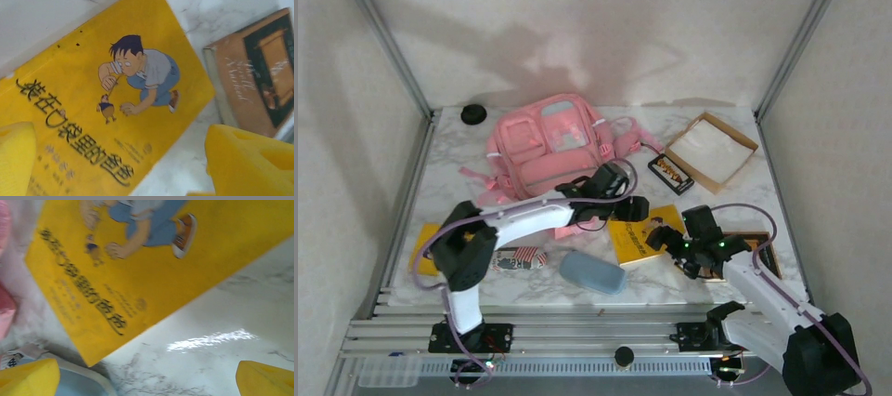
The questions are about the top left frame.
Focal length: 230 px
**Question:** Question for the scene: gripper goes 140 millimetres ahead in its facing direction — is the cover at [108, 100] still beyond it? Write 1 for yes and 0 for no.
**Answer:** 0

**Question:** In image terms, is the cover at [108, 100] left of the end effector? Write 1 for yes and 0 for no.
**Answer:** 1

